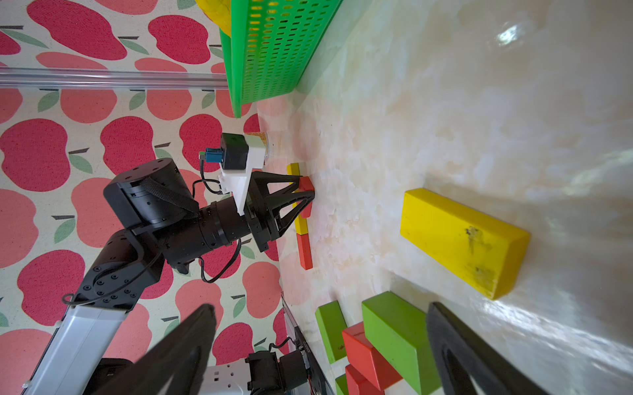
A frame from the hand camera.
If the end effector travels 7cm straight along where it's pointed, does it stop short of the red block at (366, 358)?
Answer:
No.
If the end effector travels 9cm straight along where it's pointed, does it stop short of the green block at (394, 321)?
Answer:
No.
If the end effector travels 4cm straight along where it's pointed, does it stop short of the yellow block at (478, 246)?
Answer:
No.
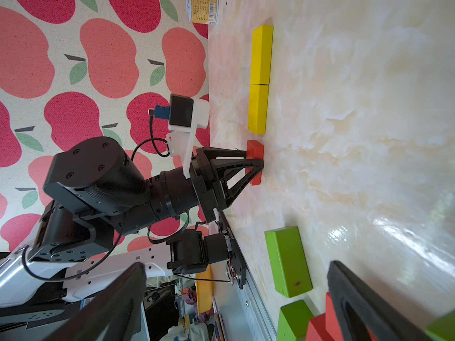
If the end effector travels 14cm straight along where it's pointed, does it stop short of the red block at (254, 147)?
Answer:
Yes.
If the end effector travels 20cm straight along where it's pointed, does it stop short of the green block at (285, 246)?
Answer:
No.
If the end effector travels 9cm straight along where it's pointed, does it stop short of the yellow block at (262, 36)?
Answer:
Yes.
